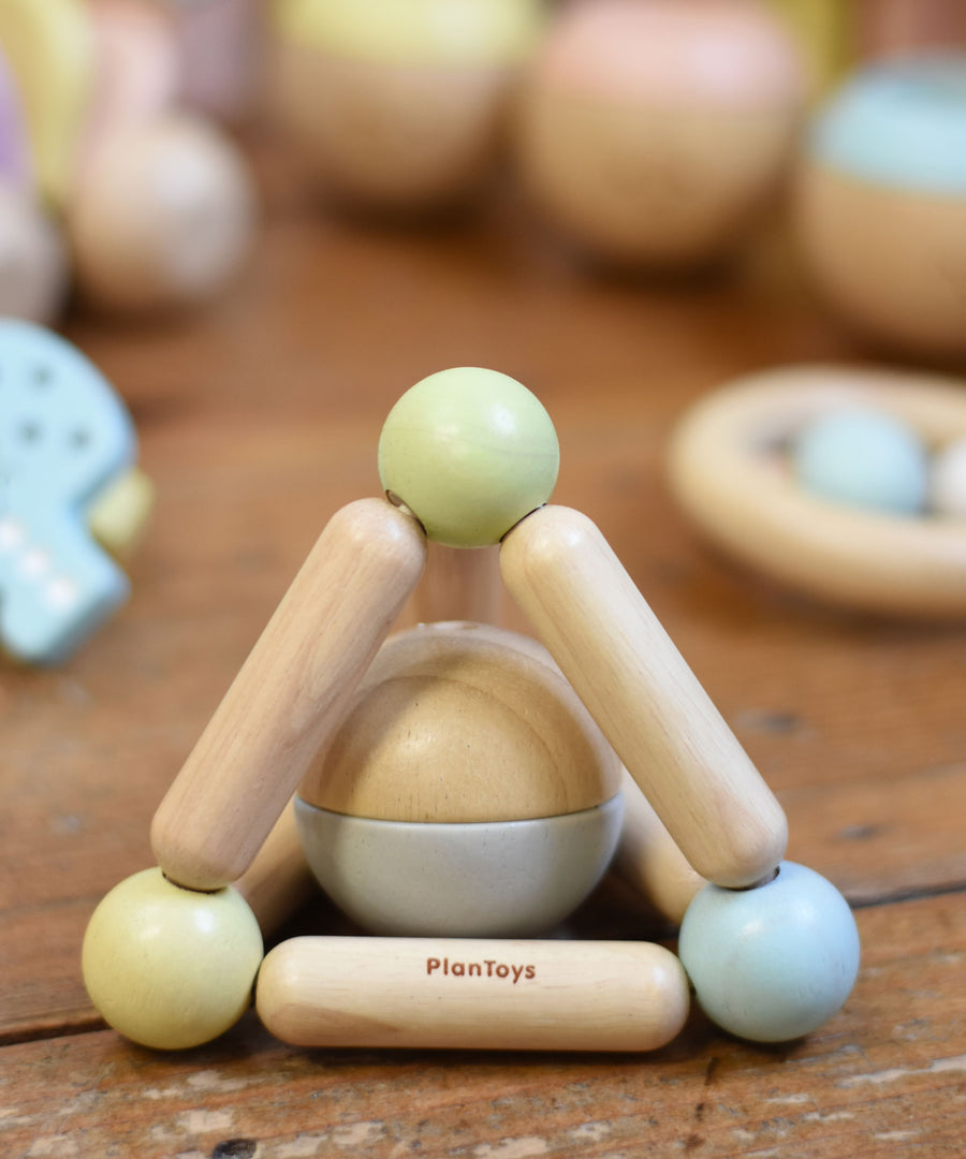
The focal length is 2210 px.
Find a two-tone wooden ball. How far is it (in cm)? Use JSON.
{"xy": [463, 790], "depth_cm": 30.8}
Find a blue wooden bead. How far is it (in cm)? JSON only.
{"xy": [772, 954], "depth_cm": 30.2}
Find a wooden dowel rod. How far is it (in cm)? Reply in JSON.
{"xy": [472, 994], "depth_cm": 30.3}
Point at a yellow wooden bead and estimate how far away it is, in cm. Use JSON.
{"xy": [171, 959], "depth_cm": 30.1}
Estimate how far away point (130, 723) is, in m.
0.41
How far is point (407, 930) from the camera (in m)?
0.32
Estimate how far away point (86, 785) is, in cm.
38.9
